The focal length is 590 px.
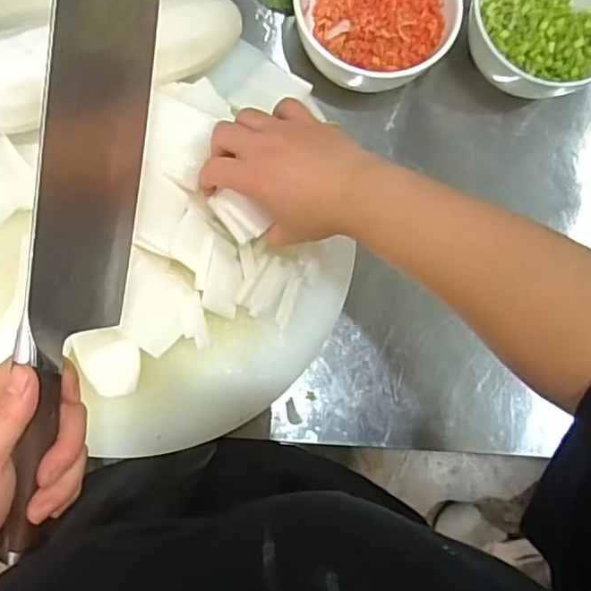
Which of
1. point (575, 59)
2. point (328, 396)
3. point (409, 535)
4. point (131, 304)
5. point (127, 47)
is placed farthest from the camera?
point (575, 59)

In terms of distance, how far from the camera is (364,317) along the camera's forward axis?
1.677 ft

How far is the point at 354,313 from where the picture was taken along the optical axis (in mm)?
511

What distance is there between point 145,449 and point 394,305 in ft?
0.79

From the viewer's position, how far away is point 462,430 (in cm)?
50.3

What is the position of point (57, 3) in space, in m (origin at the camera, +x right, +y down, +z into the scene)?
(-0.107, -0.130, 0.266)

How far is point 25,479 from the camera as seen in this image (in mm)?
288

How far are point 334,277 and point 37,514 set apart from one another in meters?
0.29

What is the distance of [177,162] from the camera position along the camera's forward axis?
443 mm

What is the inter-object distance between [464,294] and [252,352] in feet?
0.62

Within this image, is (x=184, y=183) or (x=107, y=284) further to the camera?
(x=184, y=183)

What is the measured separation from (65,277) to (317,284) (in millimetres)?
226

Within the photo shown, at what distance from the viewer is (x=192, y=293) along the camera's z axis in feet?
1.45

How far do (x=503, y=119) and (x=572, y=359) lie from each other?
363mm

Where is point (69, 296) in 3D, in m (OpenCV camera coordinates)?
(-0.121, 0.001, 0.306)

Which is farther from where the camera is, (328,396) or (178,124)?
(328,396)

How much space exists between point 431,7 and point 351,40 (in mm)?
72

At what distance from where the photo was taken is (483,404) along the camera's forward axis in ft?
1.67

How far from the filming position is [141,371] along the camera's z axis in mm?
446

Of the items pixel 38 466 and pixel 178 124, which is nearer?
pixel 38 466

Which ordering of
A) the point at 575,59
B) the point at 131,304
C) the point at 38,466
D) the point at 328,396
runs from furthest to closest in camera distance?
the point at 575,59 → the point at 328,396 → the point at 131,304 → the point at 38,466

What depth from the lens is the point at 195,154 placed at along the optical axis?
1.474 ft

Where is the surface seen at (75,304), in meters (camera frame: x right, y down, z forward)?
(-0.120, 0.005, 0.313)
